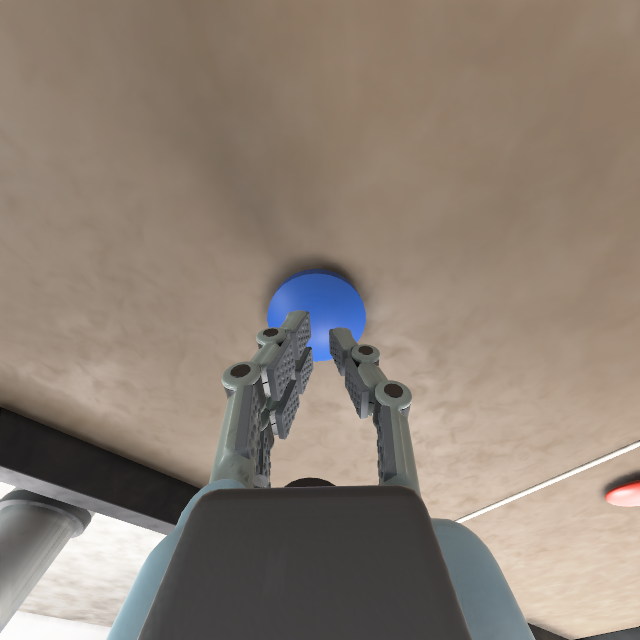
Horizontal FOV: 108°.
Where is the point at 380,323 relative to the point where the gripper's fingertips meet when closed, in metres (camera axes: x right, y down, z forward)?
(0.060, -0.013, 0.085)

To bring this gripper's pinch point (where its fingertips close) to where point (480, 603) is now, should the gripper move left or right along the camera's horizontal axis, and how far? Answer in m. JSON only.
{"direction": "right", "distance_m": 0.024}

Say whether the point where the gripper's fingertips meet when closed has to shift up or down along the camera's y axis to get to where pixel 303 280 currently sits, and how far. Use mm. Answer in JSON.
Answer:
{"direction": "up", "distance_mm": 49}

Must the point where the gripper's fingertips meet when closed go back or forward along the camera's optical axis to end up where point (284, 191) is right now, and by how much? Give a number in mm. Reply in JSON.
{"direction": "forward", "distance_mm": 32}

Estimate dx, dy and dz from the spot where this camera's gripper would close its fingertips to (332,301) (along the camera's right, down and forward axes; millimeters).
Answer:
(10, -32, 41)

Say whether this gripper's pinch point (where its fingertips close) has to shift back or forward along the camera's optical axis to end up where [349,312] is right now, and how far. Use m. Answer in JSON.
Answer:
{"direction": "forward", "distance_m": 0.048}

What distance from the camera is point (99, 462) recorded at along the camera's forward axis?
0.300m

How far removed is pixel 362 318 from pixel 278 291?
3.05 inches

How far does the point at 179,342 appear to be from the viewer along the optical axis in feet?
0.779

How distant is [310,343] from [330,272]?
0.064 metres

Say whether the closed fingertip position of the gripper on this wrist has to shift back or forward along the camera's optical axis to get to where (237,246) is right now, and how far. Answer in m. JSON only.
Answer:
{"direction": "forward", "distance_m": 0.050}

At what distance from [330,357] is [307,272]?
0.268 ft

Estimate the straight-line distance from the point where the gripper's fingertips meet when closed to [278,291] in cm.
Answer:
7.5

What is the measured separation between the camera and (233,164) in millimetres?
169

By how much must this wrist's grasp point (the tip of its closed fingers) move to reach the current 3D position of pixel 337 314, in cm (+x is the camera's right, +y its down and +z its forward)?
(1.4, -2.1, 4.4)

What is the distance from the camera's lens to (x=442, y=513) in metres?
0.400

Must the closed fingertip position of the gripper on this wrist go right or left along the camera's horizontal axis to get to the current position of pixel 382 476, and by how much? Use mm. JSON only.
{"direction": "right", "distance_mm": 20}

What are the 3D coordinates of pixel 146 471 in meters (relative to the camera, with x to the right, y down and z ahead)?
(-0.246, 0.214, 0.326)

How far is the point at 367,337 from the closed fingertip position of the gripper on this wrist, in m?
0.104

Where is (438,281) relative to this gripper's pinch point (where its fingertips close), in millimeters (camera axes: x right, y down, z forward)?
(108, -52, 66)
